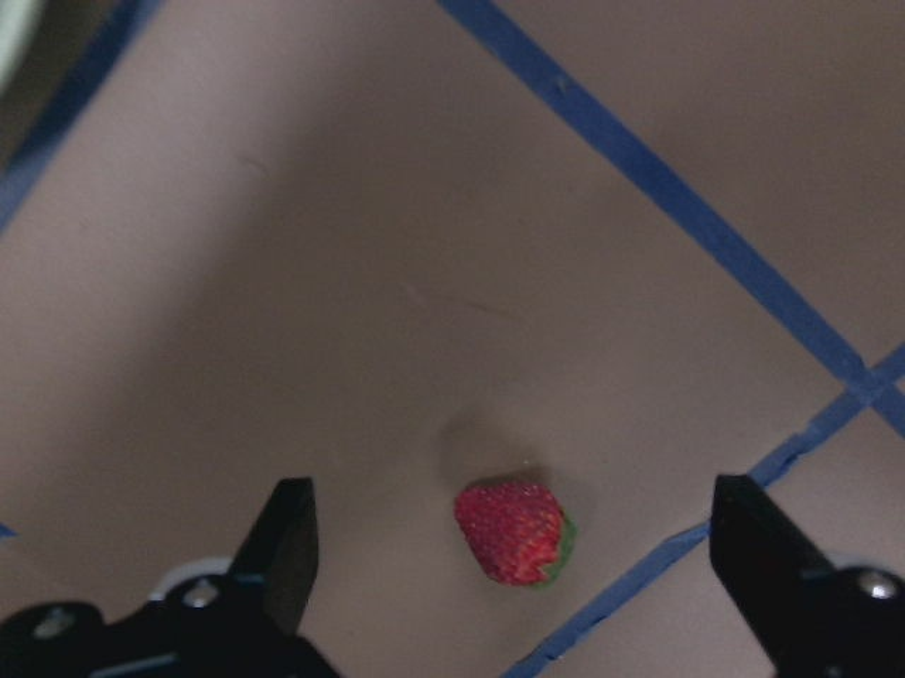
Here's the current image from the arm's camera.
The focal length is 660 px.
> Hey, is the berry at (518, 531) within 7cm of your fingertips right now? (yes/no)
Yes.
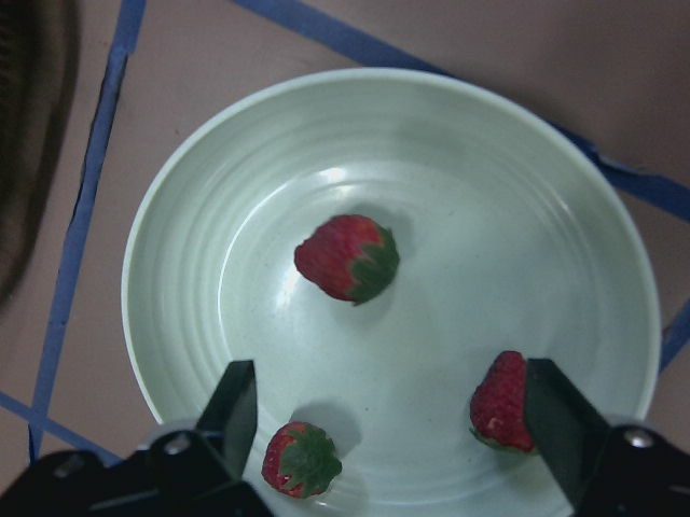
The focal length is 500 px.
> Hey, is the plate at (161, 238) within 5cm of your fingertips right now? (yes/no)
No.
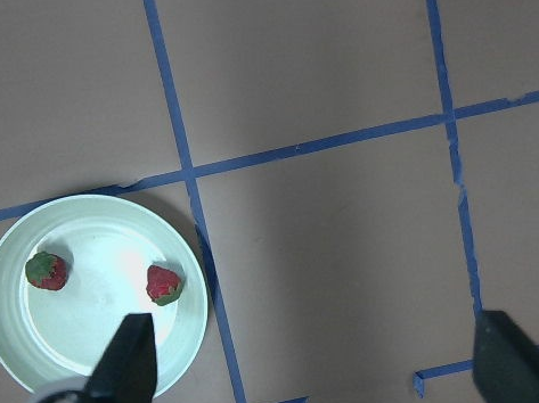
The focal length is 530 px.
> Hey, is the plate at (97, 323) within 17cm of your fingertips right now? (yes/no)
No.
